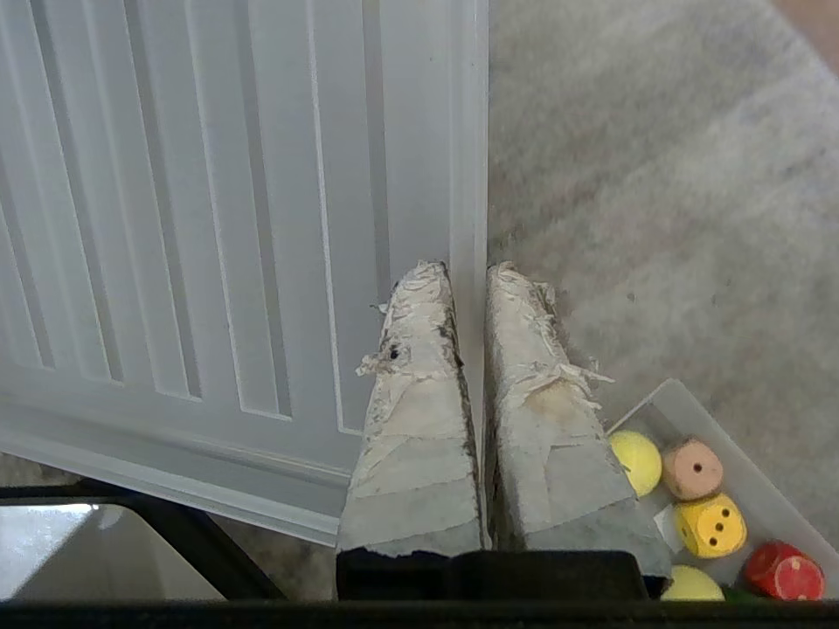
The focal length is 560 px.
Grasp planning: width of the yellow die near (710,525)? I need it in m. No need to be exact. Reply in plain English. 0.06 m
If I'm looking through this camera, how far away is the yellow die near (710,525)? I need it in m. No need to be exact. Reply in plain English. Estimated at 0.52 m.
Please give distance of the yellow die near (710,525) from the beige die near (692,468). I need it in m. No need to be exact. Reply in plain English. The distance is about 0.05 m.
